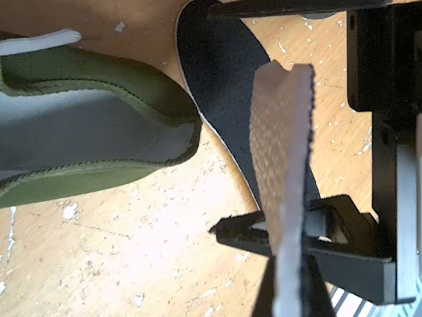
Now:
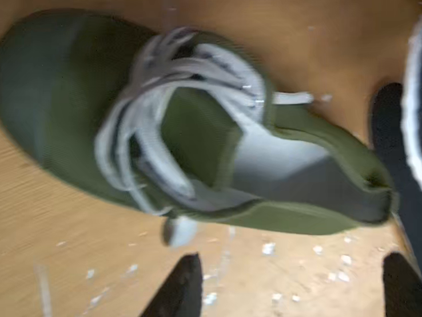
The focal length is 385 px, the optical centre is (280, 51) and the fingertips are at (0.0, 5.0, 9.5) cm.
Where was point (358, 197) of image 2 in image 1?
[160, 134]
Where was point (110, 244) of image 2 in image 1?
out of view
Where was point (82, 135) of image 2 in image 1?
out of view
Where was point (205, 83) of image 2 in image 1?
out of view
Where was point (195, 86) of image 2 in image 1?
out of view
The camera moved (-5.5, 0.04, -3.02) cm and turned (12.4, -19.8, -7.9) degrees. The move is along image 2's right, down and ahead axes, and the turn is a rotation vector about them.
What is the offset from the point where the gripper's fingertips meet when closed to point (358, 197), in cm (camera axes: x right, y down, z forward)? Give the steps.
Match in image 1: (160, 134)
Lens distortion: small
Corrected for the turn = (160, 134) rotated by (-12.4, 19.8, 7.9) degrees = (277, 212)
Shift in x = 277 - 358 = -81 px
Pixels from centre = 277 - 280 = -3 px
Depth = (focal length * move right - pixels from centre * move ahead) / shift = (385 * (-5.5) - (-3) * (-3.02)) / (-81) = (-2117.5 - 9.06) / (-81) = -2126.56 / (-81) = 26.3 cm
Right of the camera: about 5.3 cm
Down from the camera: about 9.3 cm
From the fingertips = (right, down, depth) - fingertips = (5.3, 9.3, 26.3) - (0.0, 5.0, 9.5) = (5.3, 4.3, 16.8) cm
Would the fingertips close on that exact spot? no
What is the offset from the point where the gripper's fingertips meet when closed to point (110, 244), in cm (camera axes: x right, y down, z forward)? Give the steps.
Match in image 1: out of view, so can't triangulate
Depth: about 24.9 cm
Right of the camera: about -11.1 cm
Down from the camera: about 11.7 cm
From the fingertips = (right, down, depth) - fingertips = (-11.1, 11.7, 24.9) - (0.0, 5.0, 9.5) = (-11.1, 6.7, 15.4) cm
Would the fingertips close on that exact spot? no
